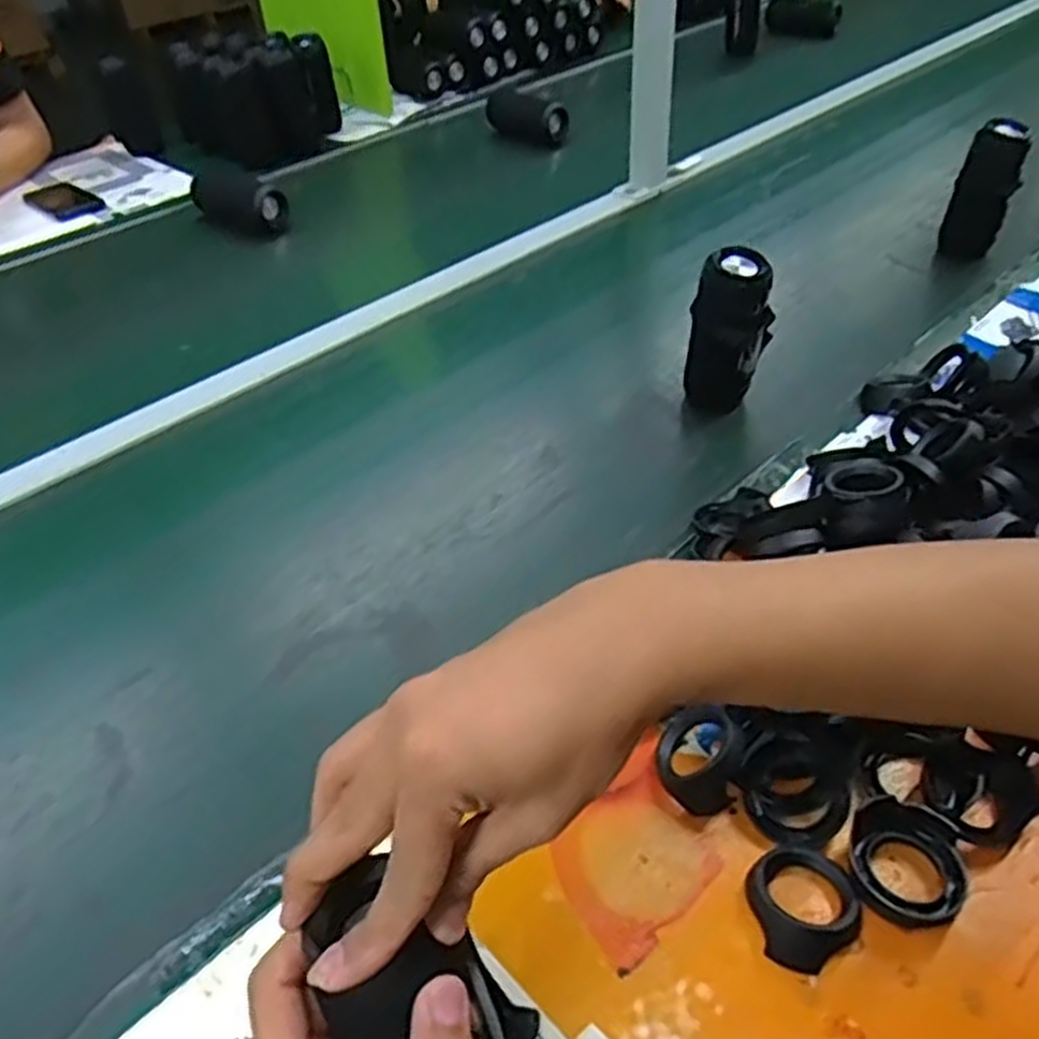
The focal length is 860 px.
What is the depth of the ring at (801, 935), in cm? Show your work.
Edge pixels: (804, 848), (805, 975)
True span ~ 7.0 cm
Apparent span = sqrt((805 - 804)**2 + (975 - 848)**2) = 127 px
Distance from the camera = focal length * true span / apparent span = 860 * 7.0 / 127 = 47.4 cm
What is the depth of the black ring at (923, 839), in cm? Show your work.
Edge pixels: (908, 804), (908, 928)
True span ~ 7.1 cm
Apparent span = 928 - 804 = 124 px
Distance from the camera = focal length * true span / apparent span = 860 * 7.1 / 124 = 49.2 cm
